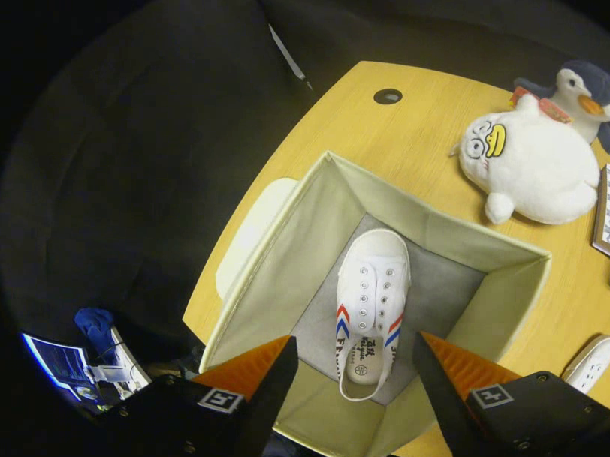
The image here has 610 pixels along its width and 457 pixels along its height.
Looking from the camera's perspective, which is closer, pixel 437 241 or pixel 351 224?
pixel 437 241

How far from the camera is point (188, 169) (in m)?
0.65

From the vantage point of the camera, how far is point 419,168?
321mm

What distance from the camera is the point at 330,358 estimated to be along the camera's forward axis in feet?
0.93

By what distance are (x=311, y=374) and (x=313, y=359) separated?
0.03 m

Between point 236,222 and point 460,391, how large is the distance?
0.42 meters

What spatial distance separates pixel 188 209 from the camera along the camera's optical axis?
0.71 meters

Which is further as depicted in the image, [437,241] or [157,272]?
[157,272]

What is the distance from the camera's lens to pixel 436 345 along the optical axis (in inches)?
4.22

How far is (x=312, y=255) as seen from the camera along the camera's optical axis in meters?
0.25

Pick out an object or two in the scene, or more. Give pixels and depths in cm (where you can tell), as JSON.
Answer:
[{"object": "wooden table", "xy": [385, 131], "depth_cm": 36.8}, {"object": "penguin plush", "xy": [584, 98]}, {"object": "white duck plush", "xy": [532, 165], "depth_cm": 16.6}, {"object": "open fabric storage box", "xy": [445, 228]}]

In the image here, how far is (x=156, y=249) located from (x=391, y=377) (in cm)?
74.1

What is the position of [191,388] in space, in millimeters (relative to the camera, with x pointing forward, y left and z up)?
(70, 50, -70)

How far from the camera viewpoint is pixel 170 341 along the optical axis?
870 millimetres

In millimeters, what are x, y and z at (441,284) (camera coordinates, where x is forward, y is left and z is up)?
(256, -162, -78)

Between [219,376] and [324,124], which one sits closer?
[219,376]

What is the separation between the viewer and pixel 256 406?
0.235ft

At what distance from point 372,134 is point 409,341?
36.4 centimetres
